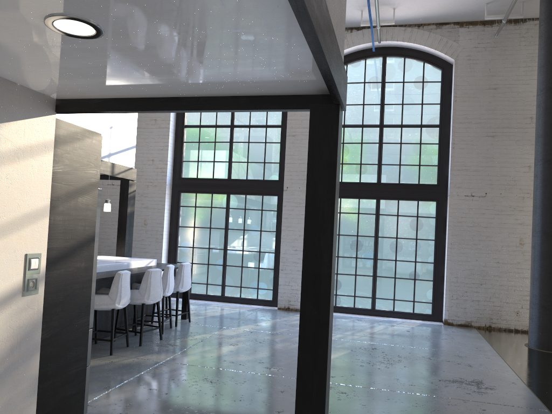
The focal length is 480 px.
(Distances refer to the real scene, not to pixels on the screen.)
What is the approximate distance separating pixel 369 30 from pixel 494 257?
4.70 metres

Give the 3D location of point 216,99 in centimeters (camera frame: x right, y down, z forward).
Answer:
(-35, -68, 282)

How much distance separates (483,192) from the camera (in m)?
8.37

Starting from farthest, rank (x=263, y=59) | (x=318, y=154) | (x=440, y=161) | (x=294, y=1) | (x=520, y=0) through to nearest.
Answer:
1. (x=440, y=161)
2. (x=520, y=0)
3. (x=318, y=154)
4. (x=263, y=59)
5. (x=294, y=1)

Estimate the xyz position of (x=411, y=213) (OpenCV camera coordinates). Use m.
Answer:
(2.54, -0.01, 8.95)

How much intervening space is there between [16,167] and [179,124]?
7.51 metres

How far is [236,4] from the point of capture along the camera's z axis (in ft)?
5.41

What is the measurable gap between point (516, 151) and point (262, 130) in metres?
4.71

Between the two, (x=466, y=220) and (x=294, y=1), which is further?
(x=466, y=220)

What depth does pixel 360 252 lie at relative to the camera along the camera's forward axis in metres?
9.14

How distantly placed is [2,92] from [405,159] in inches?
295

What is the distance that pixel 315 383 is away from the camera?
248cm

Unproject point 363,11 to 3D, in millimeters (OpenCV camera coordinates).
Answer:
(1524, -3559, 8367)

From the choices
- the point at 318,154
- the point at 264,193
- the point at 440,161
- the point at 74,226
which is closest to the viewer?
the point at 318,154

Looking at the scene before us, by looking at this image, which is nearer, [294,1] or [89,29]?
[294,1]

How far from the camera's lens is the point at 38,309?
118 inches

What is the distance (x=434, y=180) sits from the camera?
888 centimetres

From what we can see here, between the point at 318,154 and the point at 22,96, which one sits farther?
the point at 22,96

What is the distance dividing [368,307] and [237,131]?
4.38 m

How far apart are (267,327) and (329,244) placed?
17.0ft

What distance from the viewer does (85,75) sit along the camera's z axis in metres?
2.54

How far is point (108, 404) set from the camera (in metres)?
3.96

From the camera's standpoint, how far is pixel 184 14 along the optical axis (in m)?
1.75
